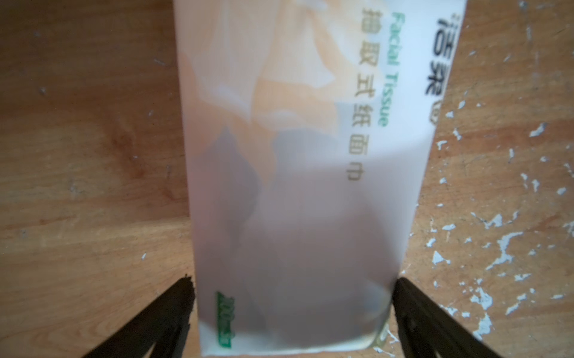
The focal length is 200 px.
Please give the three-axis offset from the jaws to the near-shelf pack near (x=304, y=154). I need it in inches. 0.2 in to the right / 2.5 in up / 0.1 in back
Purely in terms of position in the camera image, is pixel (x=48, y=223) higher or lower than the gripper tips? higher
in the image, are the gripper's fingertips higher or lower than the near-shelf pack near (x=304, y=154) lower
